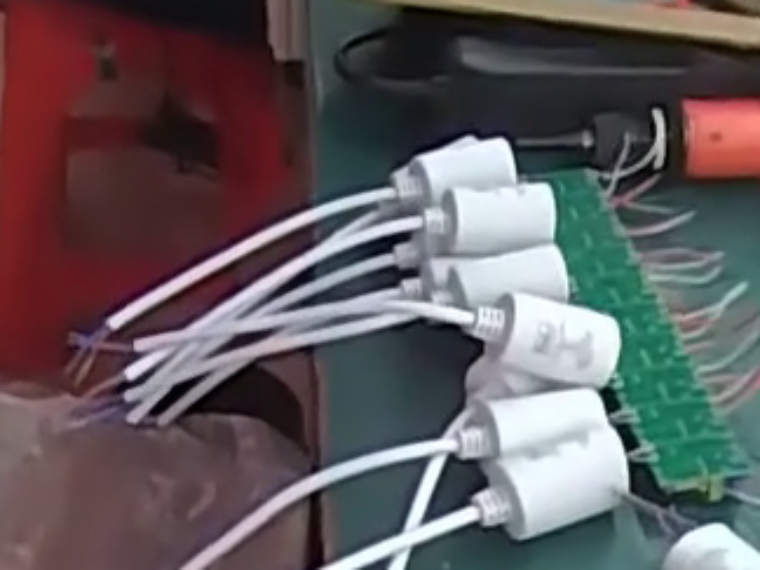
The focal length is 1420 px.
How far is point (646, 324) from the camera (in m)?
0.593
